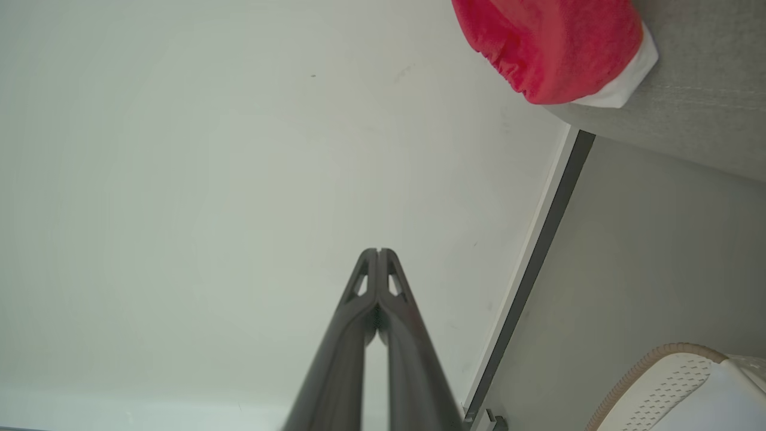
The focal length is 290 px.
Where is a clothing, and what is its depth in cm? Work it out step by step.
Position in the image: (550, 48)
Edges: (482, 54), (657, 54)
Apparent size = 657 - 482 = 175 px
Physical size ≈ 11.7 cm
Distance from the camera = focal length · physical size / apparent size = 290 · 11.7 / 175 = 19.4 cm
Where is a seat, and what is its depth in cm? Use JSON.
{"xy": [700, 107], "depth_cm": 15.6}
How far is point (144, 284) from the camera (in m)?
0.72
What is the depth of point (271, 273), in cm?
72.9
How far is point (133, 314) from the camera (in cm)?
76.4
